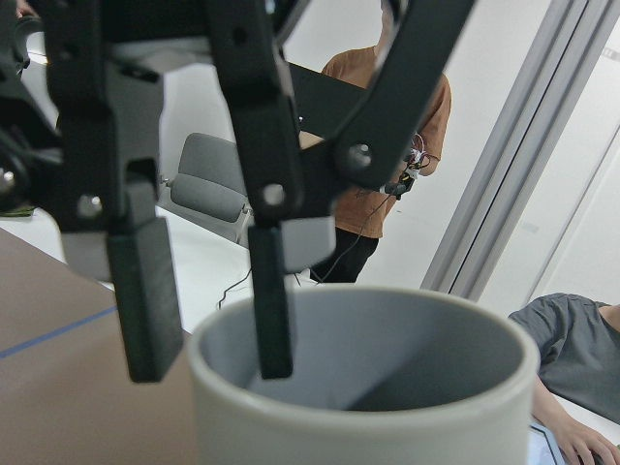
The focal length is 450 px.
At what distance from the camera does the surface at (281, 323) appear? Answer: Somewhere near 4.3 inches.
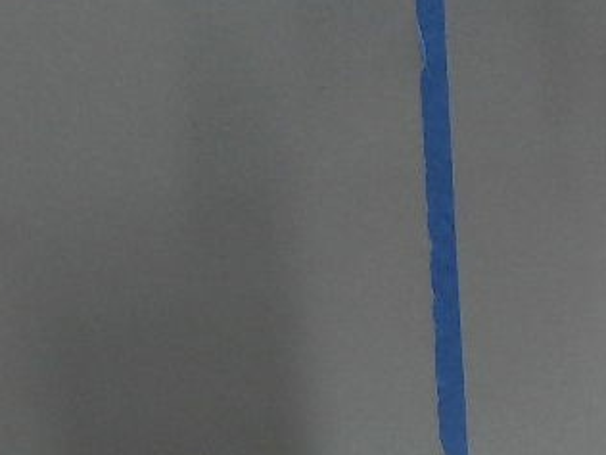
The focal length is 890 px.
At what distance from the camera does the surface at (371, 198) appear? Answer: Somewhere near 12.6 inches.
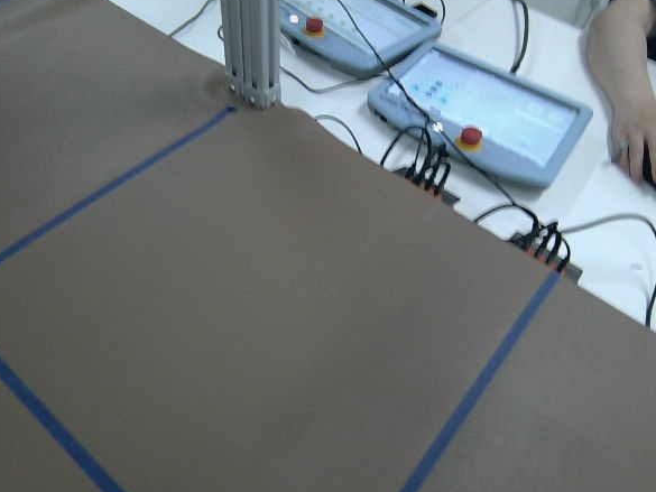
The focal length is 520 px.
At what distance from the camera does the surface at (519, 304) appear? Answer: Somewhere near 19.1 inches.
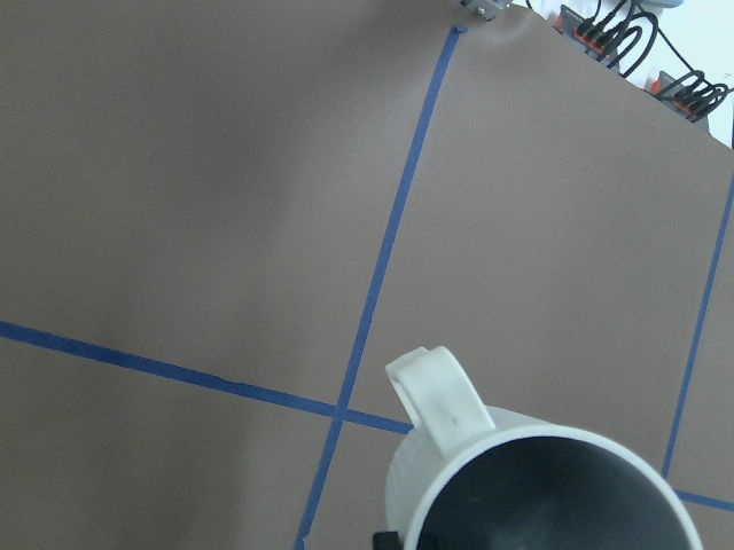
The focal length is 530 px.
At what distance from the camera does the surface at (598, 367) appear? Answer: Somewhere near 21.5 inches.
